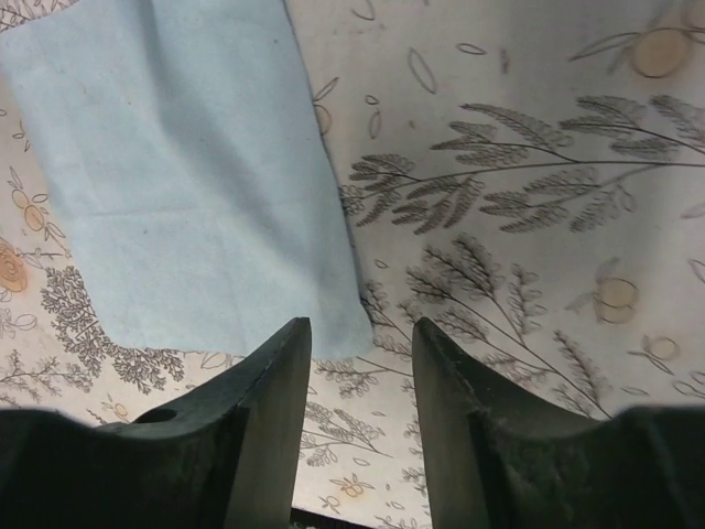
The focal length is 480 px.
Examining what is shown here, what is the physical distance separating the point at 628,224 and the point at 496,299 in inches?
1.61

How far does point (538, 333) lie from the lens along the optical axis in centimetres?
14.1

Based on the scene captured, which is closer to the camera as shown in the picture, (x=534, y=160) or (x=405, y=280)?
(x=534, y=160)

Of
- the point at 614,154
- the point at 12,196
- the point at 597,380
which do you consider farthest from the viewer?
the point at 12,196

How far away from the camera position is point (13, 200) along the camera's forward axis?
216 millimetres

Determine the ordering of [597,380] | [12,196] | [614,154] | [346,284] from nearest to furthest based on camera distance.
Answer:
[614,154] → [597,380] → [346,284] → [12,196]

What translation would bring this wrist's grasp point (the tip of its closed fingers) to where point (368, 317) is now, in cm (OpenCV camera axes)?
(0.3, -0.2, 1.4)

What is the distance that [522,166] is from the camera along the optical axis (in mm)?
126

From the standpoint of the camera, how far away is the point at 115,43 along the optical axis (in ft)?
0.54

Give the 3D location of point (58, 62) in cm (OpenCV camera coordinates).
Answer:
(-10.8, -7.4, 17.6)

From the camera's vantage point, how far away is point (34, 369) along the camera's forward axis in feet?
0.86

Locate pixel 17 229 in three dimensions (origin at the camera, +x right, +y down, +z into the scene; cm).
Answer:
(-15.6, -1.6, 22.3)

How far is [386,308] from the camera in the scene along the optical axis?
159 millimetres

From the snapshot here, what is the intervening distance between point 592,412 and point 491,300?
47mm

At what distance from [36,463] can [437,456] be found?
8.1 centimetres

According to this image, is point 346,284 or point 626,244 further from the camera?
point 346,284

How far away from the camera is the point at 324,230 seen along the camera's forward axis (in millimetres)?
158

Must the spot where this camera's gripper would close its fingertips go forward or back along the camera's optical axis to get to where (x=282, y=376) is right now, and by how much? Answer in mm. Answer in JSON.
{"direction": "back", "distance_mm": 49}

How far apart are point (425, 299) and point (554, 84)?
7.1 cm

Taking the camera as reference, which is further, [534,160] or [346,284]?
[346,284]

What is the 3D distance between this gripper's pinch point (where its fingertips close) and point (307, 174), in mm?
51

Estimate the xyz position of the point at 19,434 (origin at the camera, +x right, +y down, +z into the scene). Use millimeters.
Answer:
(-23, 12, 33)

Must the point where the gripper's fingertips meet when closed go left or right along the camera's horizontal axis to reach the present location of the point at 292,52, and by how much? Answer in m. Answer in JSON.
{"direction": "left", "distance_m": 0.020}

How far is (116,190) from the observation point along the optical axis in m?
0.19

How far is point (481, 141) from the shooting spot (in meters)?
0.13

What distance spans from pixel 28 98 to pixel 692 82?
223 mm

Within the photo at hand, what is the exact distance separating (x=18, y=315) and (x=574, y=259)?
0.871ft
